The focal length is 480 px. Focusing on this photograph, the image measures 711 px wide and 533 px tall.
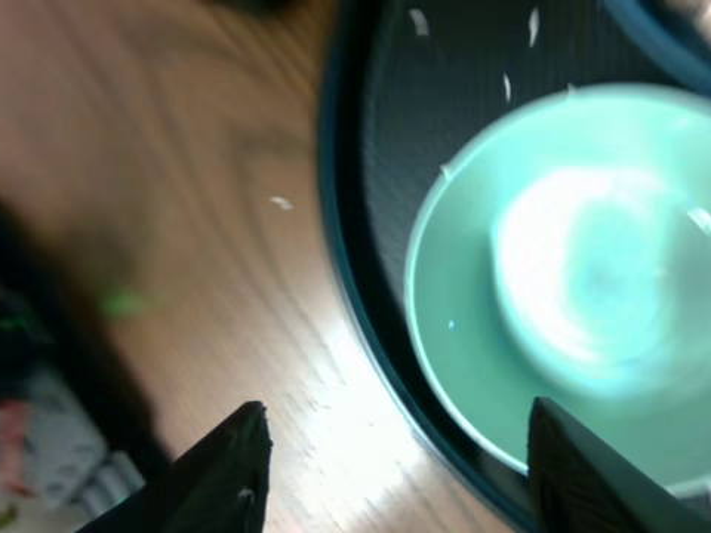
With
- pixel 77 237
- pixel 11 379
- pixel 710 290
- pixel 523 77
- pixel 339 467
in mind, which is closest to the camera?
pixel 710 290

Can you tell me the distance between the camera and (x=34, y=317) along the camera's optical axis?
30.9 centimetres

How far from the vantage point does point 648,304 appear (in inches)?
6.90

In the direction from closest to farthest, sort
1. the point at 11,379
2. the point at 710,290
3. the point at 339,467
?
the point at 710,290
the point at 339,467
the point at 11,379

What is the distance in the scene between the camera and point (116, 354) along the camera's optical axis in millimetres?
312

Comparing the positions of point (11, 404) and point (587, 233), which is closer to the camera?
point (587, 233)

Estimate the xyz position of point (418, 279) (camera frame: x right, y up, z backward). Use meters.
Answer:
(0.024, -0.005, -0.182)

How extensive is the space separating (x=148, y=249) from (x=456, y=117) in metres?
0.20

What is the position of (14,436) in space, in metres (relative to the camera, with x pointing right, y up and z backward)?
(-0.197, -0.098, -0.296)

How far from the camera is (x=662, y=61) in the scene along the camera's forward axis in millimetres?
165

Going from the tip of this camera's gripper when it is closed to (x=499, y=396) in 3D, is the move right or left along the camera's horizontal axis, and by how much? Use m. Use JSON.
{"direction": "right", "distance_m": 0.049}

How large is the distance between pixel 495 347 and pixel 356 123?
0.12 metres

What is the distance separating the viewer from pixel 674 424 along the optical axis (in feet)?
0.52

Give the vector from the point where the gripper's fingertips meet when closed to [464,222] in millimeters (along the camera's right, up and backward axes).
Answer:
(35, 52, -92)

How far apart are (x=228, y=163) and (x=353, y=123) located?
8.0 centimetres

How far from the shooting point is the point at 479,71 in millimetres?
201

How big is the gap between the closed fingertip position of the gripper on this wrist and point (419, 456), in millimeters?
144

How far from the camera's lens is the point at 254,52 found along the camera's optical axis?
0.26 m

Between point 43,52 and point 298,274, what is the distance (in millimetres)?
235

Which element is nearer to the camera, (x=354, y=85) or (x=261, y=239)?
(x=354, y=85)

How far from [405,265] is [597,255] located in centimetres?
8.2

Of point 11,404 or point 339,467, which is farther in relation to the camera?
point 11,404

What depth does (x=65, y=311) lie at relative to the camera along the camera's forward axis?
330mm

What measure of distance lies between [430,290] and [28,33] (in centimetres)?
32.5

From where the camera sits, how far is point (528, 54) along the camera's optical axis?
192mm

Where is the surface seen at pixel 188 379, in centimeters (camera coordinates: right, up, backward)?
(-9.5, -6.5, -28.6)

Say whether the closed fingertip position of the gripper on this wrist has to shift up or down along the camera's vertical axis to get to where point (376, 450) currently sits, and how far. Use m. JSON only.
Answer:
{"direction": "down", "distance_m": 0.056}
